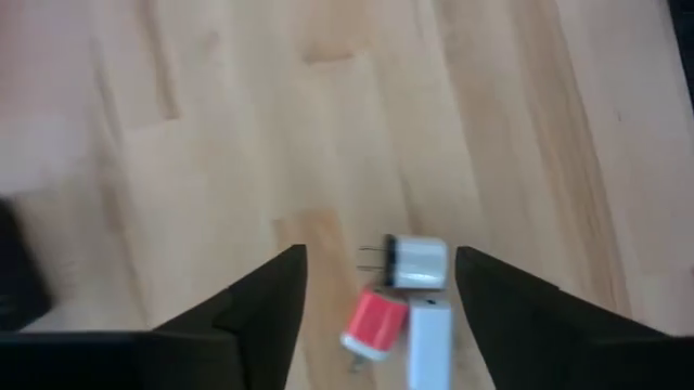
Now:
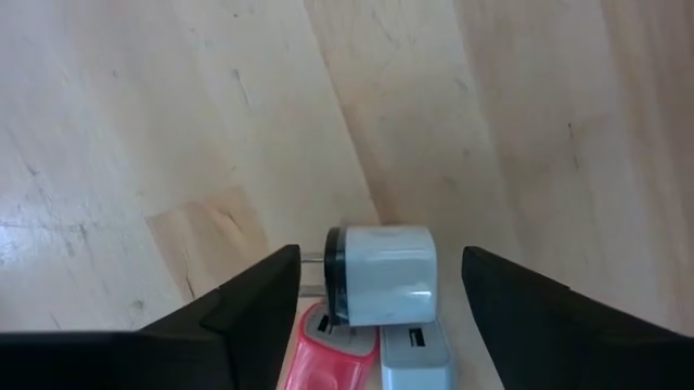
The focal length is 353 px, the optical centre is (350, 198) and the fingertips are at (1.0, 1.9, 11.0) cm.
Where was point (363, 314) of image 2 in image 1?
[405, 281]
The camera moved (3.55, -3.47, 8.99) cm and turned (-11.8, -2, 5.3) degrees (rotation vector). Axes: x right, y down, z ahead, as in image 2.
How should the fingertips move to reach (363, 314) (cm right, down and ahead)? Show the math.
Match in image 1: (405, 281)
Lens distortion: small
Corrected for the turn = (405, 281) rotated by (11.8, 2, -5.3) degrees = (420, 201)
Disparity in y = 201 - 314 = -113 px
Pixels from centre = 201 - 198 = 3 px
Depth = (focal length * move down - pixels from centre * move ahead) / disparity = (353 * (-3.47) - 3 * 8.99) / (-113) = (-1224.91 - 26.97) / (-113) = -1251.88 / (-113) = 11.1 cm
Right of the camera = (x - centre x) * depth / focal length = (363 - 350) * 11.1 / 353 = 0.4 cm
Down from the camera = (y - centre y) * depth / focal length = (314 - 198) * 11.1 / 353 = 3.6 cm
From the fingertips = (right, down, depth) - fingertips = (0.4, 3.6, 11.1) - (1.0, 1.9, 11.0) = (-0.6, 1.7, 0.1) cm
Between the fingers? maybe
